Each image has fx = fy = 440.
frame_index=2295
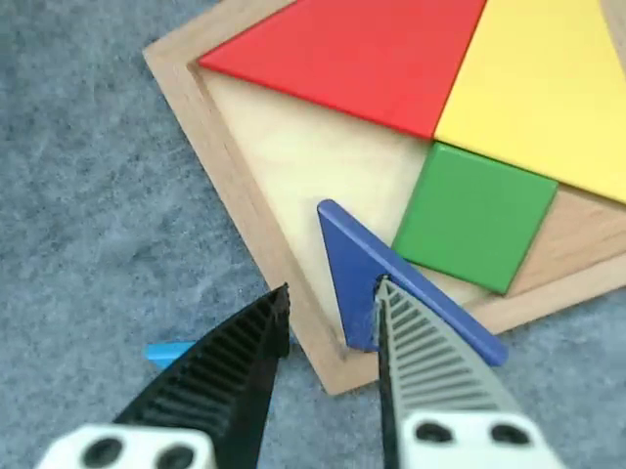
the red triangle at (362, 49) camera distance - 4.6in
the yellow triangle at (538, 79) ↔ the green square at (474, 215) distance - 1.5in
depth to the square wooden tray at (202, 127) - 5.0in
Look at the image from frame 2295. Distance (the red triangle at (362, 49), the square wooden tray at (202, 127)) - 1.9in
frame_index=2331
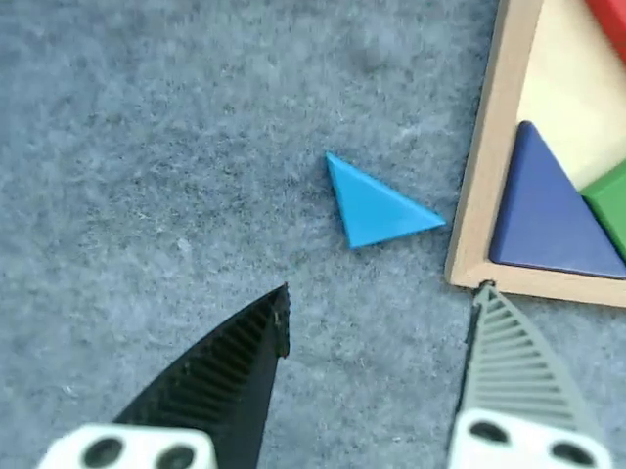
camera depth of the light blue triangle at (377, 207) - 5.9in
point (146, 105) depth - 6.0in
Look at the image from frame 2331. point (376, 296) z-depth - 6.5in
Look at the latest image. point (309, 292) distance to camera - 6.6in
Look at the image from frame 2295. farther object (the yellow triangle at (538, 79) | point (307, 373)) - point (307, 373)
